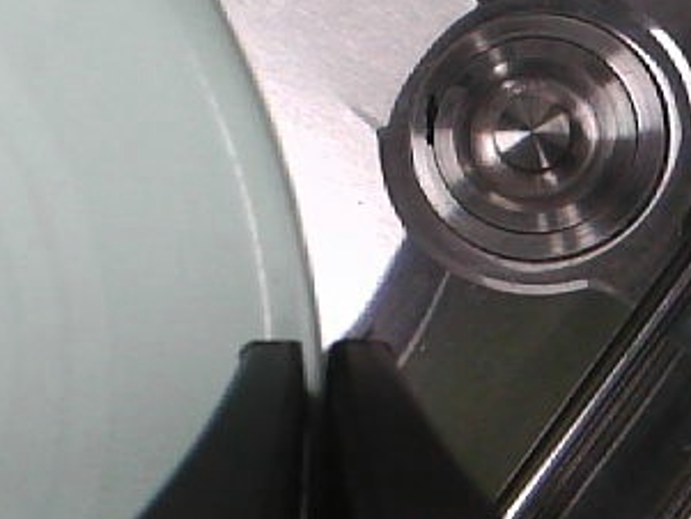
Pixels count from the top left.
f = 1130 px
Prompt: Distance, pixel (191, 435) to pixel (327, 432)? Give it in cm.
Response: 3.6

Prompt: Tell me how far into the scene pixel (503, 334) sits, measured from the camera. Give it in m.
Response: 0.491

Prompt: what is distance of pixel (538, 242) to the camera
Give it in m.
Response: 0.491

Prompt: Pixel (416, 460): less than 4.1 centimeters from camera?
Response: No

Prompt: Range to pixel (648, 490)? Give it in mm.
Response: 388

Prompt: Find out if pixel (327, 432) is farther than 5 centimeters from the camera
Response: Yes

